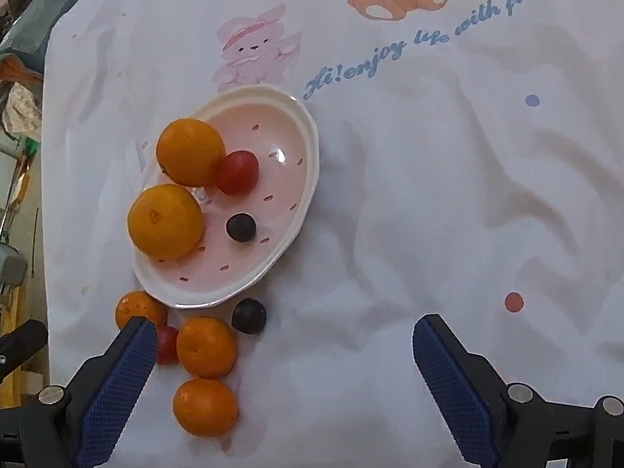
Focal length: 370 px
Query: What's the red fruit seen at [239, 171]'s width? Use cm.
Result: about 3.3 centimeters
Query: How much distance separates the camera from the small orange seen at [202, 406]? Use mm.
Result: about 205 millimeters
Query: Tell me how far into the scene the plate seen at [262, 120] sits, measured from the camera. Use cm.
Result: about 31.3 centimeters
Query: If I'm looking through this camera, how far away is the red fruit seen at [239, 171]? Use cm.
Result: about 28.3 centimeters
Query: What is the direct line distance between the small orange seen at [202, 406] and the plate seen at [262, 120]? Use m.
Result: about 0.234 meters
